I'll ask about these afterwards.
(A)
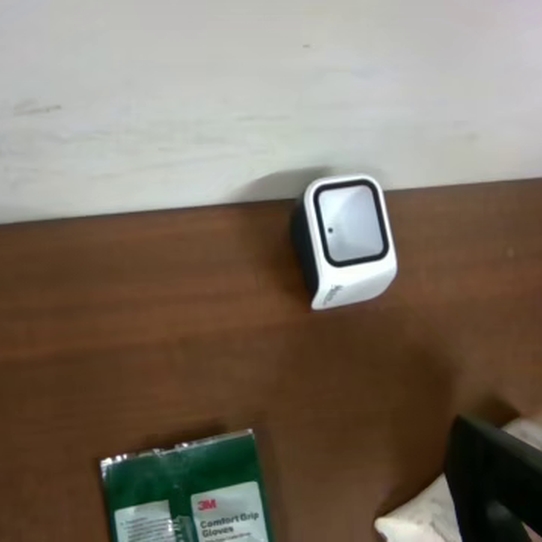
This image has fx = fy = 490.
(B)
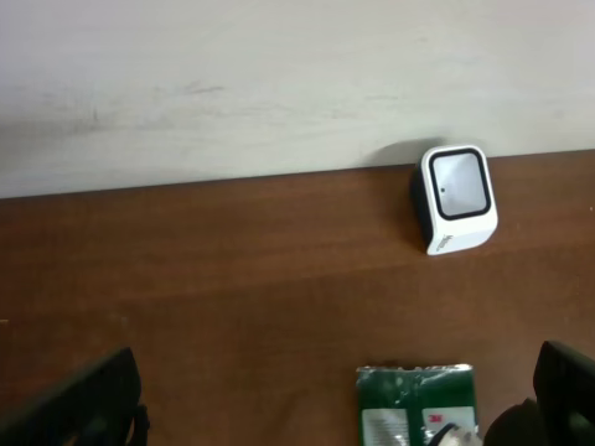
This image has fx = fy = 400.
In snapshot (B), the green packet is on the right.
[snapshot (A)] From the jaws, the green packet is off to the left as seen in the photo.
